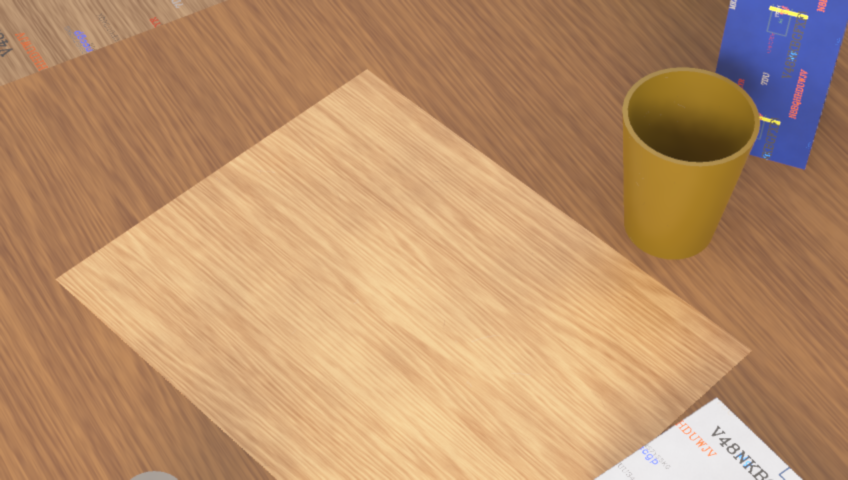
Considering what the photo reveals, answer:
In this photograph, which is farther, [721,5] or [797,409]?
[721,5]

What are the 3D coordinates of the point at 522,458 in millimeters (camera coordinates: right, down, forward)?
(55, 123, 1001)

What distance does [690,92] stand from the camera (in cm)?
107.6

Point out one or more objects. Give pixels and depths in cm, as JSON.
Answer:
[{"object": "cup", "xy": [688, 130], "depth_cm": 109.5}]

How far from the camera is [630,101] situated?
1.05 meters

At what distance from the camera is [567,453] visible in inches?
39.52

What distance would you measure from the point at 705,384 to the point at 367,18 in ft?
1.20

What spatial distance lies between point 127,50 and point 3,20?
3.927 feet

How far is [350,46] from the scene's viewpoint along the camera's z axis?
47.72 inches

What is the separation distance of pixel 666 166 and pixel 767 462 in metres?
0.18

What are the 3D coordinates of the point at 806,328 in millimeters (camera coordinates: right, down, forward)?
(229, 53, 1067)

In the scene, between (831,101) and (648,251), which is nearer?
(648,251)

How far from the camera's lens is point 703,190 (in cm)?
103.7

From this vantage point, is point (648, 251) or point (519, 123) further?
point (519, 123)

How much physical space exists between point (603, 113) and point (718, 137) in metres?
0.11

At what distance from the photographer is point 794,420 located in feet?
3.36

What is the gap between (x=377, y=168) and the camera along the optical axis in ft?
3.74

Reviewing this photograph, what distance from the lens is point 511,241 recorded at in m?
1.10
